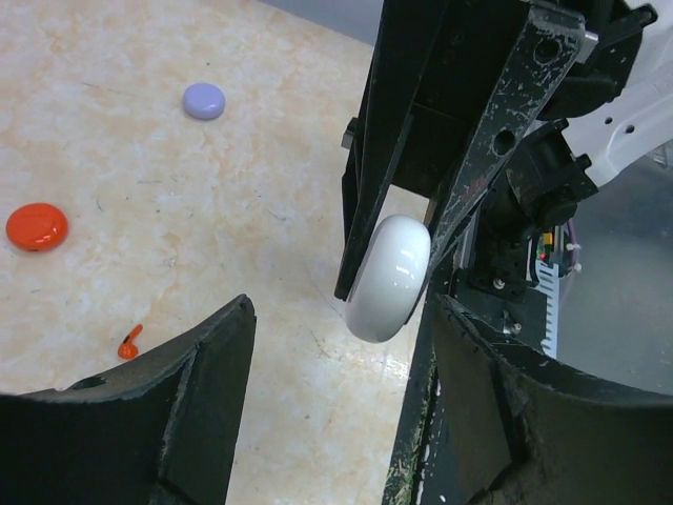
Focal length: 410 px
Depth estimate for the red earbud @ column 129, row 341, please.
Approximately 0.363 metres
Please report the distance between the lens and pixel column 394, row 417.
Approximately 0.393 metres
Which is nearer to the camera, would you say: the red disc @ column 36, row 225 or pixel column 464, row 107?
Pixel column 464, row 107
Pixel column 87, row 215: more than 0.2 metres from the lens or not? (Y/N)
Y
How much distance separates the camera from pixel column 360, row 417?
Approximately 0.386 metres
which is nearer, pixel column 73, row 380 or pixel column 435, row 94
Pixel column 435, row 94
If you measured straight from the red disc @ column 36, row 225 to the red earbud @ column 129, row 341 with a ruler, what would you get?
Approximately 0.144 metres
